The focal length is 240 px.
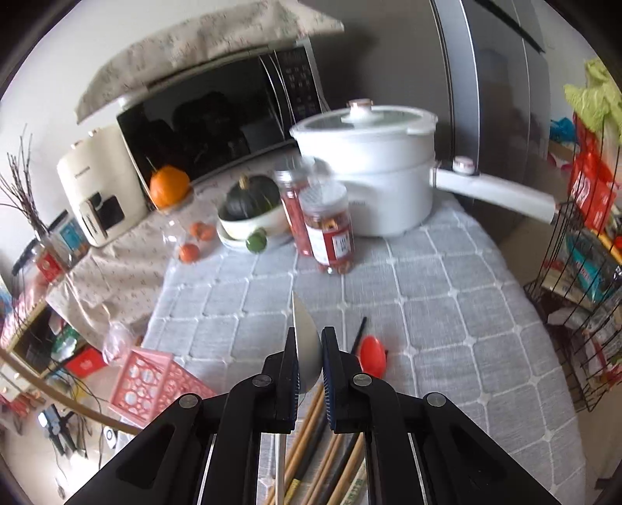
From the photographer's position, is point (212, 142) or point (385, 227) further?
point (212, 142)

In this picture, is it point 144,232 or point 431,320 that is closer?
point 431,320

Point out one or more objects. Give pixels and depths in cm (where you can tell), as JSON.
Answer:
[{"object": "desk", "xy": [447, 311], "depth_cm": 25.2}, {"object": "red spoon", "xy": [372, 356], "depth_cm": 23.2}, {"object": "pink basket", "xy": [156, 385]}]

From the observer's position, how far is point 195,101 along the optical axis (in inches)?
13.93

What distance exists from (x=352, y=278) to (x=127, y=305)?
63.2 cm

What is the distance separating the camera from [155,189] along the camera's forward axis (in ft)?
1.095

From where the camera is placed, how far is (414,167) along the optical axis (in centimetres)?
28.0

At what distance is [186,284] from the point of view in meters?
0.396

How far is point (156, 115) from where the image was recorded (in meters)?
0.330

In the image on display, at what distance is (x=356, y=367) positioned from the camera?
0.090 meters

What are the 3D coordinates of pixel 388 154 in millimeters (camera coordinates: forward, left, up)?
(262, -95, 148)

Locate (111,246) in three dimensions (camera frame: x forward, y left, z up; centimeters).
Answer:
(46.1, 52.8, 7.0)

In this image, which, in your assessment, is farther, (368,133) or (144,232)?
(144,232)

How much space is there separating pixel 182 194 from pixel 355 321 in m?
0.356

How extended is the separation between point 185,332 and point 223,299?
3.13 inches

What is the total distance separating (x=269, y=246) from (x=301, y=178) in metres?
0.139

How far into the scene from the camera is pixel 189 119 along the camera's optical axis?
37.3 centimetres

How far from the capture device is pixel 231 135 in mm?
442
